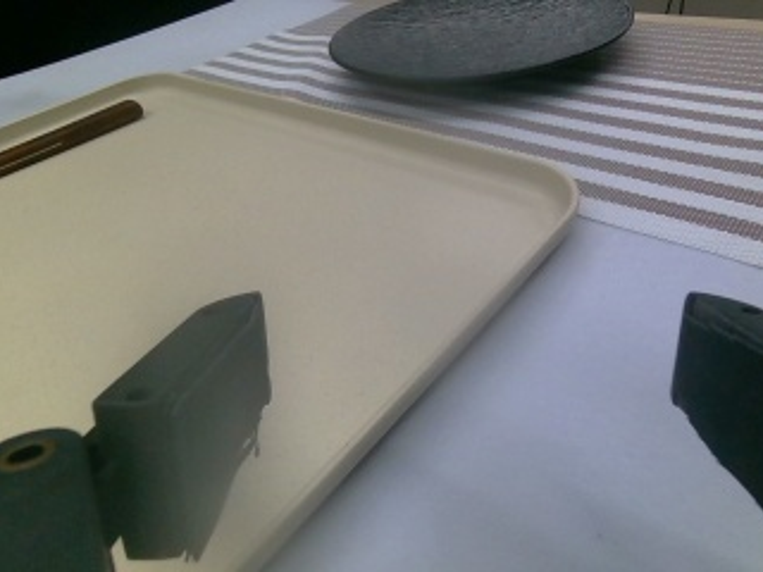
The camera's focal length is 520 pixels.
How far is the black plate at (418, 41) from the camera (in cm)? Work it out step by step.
Actual span ≈ 18.9 cm
Edges: (332, 41), (609, 41)
Span in the image = 609 − 332 = 277 px
Distance = focal length × actual span / span in the image = 520 × 18.9 / 277 = 35.5 cm
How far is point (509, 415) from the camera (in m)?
0.144
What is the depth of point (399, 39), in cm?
39.3
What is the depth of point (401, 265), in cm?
19.7
